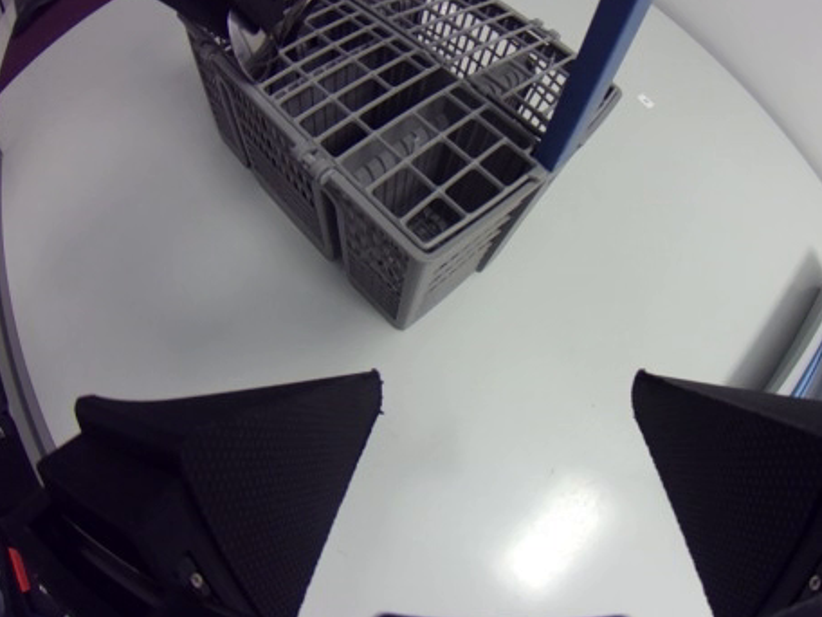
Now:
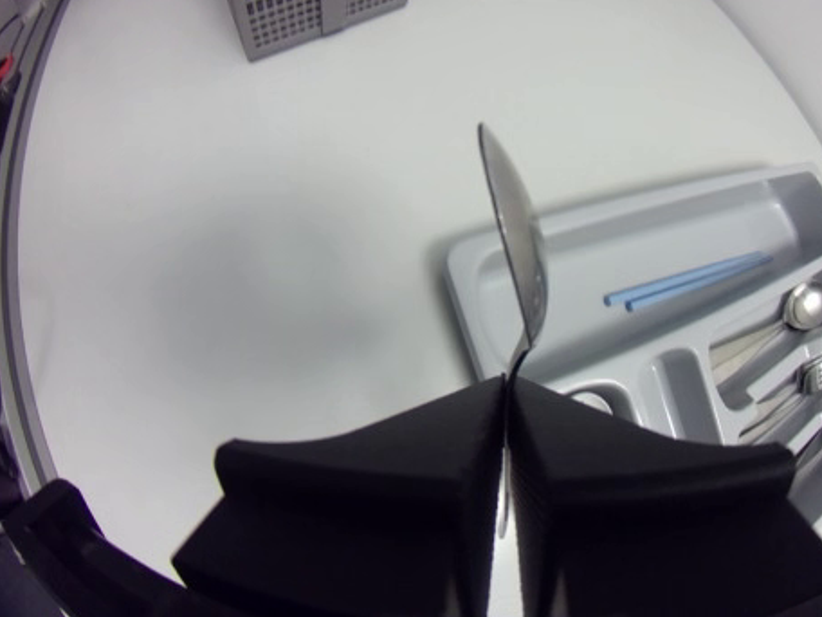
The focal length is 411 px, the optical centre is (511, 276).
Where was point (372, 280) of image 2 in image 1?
[640, 512]
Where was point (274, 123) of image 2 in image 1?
[487, 409]
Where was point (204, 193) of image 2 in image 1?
[451, 513]
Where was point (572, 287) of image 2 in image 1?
hidden
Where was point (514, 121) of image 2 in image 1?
[680, 320]
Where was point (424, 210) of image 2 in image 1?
hidden
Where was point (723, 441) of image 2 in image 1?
out of view
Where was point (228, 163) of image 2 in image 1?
[459, 472]
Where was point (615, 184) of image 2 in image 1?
[748, 343]
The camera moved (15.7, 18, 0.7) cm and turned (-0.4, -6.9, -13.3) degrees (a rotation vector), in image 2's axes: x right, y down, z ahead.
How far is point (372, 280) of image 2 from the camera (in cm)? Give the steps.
In image 1: (640, 512)
Lens distortion: too large to triangulate
Depth ≈ 22.5 cm
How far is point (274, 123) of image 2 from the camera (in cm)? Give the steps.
In image 1: (487, 409)
Lens distortion: too large to triangulate
Depth ≈ 23.1 cm
